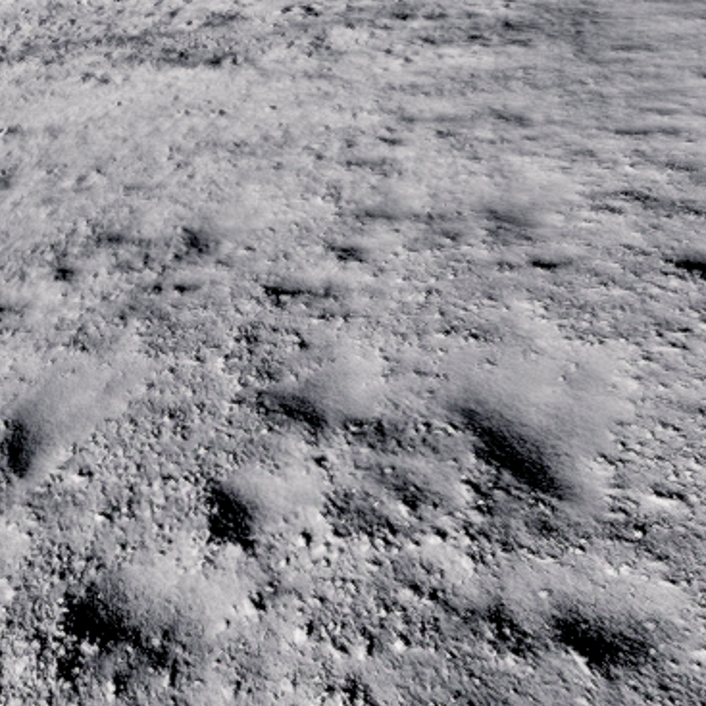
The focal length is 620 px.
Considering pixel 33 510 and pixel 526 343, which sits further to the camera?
pixel 526 343

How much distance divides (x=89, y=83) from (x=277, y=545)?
1972cm

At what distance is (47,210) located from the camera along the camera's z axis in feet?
36.0

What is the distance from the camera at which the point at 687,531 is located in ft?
11.5

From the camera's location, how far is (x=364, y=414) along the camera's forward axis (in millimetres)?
4838

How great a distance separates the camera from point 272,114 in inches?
527

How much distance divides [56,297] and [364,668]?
258 inches

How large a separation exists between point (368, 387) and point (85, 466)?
7.86 feet

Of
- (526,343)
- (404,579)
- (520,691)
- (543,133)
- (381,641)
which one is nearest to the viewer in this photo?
(520,691)

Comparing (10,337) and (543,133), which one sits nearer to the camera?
(10,337)

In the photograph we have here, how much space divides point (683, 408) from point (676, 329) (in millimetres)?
1016

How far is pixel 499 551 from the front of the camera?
11.8ft

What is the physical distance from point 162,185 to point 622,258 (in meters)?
7.95

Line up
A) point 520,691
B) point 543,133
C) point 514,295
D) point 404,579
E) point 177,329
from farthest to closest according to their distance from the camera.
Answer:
point 543,133
point 177,329
point 514,295
point 404,579
point 520,691

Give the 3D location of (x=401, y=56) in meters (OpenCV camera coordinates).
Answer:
(1.11, -7.20, 15.32)

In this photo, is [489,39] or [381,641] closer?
[381,641]

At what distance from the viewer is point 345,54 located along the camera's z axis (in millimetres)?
16417

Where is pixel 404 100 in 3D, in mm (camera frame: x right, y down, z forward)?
(989, -5026, 12565)

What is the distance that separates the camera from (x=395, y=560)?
143 inches

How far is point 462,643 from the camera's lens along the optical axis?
10.3ft

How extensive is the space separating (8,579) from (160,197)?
25.6ft

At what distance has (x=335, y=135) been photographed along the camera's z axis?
1161 cm

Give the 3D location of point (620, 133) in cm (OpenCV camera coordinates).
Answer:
(381, -315, 926)
